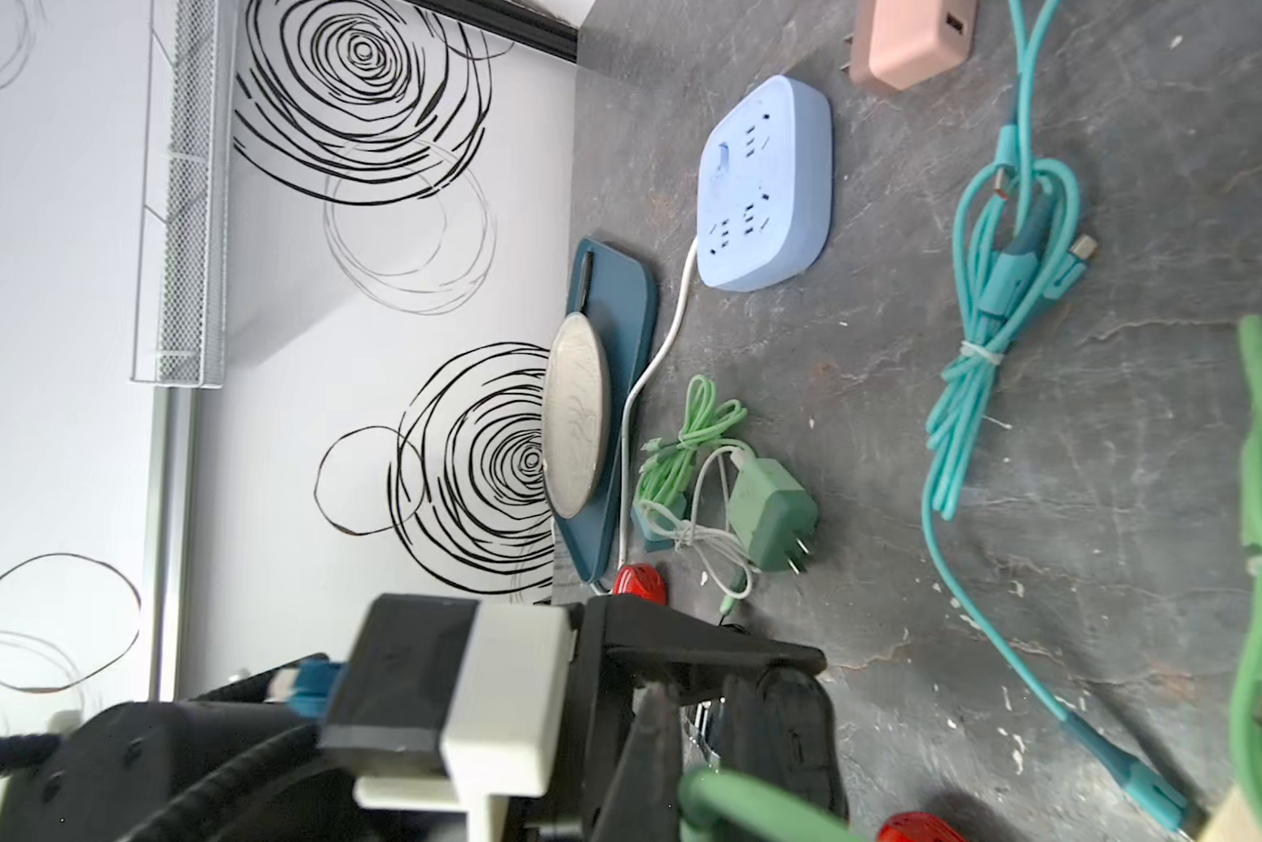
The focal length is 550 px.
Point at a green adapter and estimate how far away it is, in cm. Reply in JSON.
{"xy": [774, 513], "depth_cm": 28.4}
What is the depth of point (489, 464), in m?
0.729
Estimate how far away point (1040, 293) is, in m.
0.188
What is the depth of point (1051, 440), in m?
0.193
